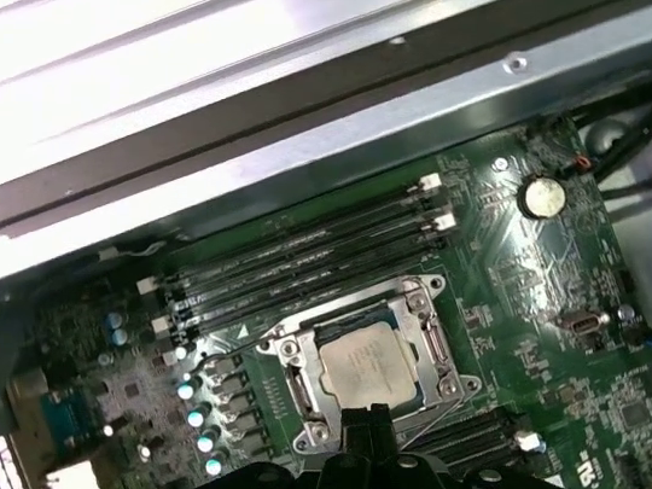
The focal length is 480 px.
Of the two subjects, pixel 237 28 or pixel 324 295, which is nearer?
pixel 324 295

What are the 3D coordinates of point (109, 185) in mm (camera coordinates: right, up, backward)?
(-45, 12, -100)

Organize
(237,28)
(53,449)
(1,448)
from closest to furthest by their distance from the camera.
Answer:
1. (1,448)
2. (53,449)
3. (237,28)

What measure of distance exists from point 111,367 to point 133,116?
5.52 inches

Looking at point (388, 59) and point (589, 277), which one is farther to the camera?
point (589, 277)

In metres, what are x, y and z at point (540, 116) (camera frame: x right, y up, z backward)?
(0.109, 0.065, -0.240)

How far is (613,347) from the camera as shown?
0.24 m

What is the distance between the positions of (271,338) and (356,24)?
181mm

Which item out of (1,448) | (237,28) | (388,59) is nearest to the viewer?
(388,59)

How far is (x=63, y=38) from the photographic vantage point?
275 mm

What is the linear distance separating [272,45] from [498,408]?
0.764 feet

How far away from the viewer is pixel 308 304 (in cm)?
24.8

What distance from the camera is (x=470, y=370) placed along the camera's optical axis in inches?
9.67

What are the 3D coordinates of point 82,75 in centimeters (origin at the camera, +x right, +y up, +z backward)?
(-13.9, 9.7, -27.6)

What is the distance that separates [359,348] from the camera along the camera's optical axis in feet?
0.79

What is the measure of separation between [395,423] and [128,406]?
0.457ft

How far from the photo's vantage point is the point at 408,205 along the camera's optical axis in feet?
0.80

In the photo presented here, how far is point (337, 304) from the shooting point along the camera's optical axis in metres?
0.25

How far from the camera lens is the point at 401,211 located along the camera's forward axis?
243 millimetres

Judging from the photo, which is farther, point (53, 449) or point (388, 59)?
point (53, 449)

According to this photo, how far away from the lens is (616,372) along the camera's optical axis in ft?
0.80

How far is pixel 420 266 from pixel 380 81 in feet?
0.53

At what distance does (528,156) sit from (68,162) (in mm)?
215
